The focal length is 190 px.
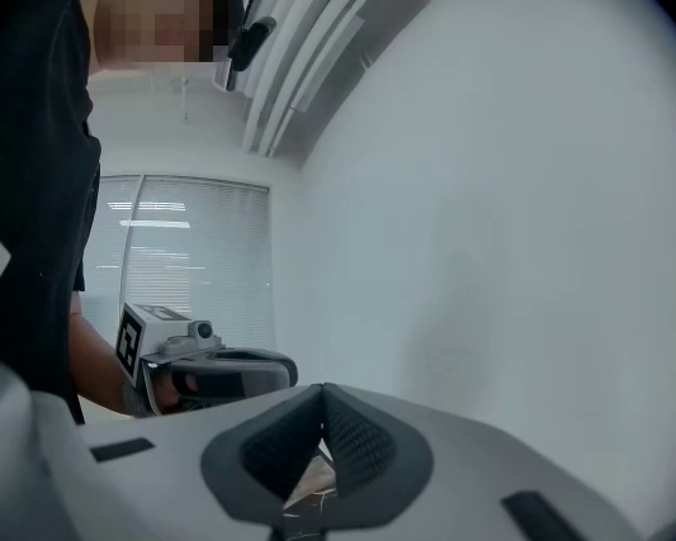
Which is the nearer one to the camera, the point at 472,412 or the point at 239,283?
the point at 472,412

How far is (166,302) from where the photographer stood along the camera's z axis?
3.398 feet

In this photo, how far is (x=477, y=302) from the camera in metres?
0.51

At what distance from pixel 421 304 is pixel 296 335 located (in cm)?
108.6

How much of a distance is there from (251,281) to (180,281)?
530mm

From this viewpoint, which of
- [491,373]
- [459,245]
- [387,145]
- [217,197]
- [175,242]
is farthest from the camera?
[217,197]

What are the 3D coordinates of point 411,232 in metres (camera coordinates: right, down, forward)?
(0.293, -0.153, 0.744)

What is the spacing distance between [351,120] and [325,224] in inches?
28.20

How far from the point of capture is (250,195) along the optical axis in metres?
1.50

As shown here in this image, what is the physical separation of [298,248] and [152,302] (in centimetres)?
121.2

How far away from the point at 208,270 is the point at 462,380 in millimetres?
1582

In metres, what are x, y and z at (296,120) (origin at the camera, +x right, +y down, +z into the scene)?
(-0.389, -1.514, 1.658)

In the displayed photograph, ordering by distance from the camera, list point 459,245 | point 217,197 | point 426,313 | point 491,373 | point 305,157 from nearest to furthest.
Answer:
point 491,373
point 459,245
point 426,313
point 217,197
point 305,157

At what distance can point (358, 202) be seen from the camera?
103.3cm

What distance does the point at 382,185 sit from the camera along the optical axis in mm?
885

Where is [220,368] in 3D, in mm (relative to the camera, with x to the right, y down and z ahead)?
(-86, 70, 113)

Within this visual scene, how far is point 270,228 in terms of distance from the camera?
1541mm

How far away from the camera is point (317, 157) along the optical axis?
4.830ft

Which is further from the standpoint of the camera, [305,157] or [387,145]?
[305,157]

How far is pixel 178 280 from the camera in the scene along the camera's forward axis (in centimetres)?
110.4

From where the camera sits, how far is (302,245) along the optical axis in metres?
1.64

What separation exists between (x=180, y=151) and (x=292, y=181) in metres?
1.06

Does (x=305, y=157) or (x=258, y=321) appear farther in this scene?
(x=305, y=157)
